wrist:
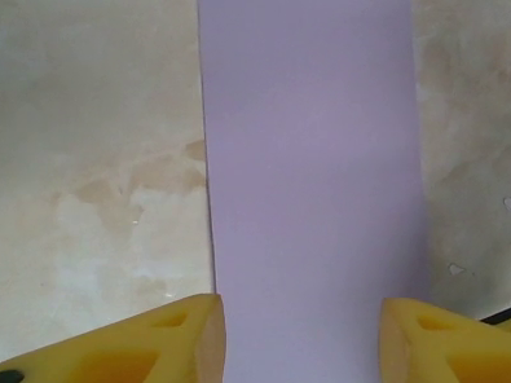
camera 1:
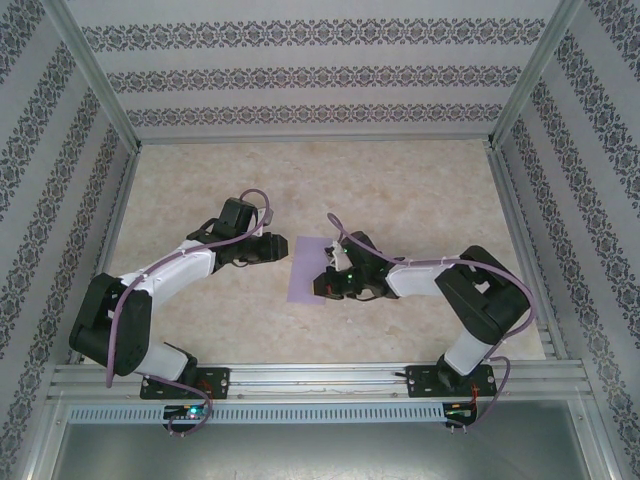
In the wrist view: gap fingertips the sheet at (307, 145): 10.8 centimetres
